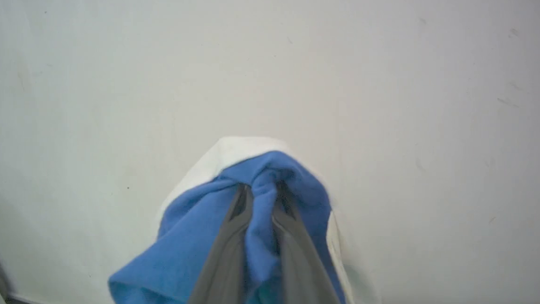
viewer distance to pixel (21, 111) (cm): 66.5
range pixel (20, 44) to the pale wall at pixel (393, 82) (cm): 94.0
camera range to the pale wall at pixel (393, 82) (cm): 36.6
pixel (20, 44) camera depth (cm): 60.2
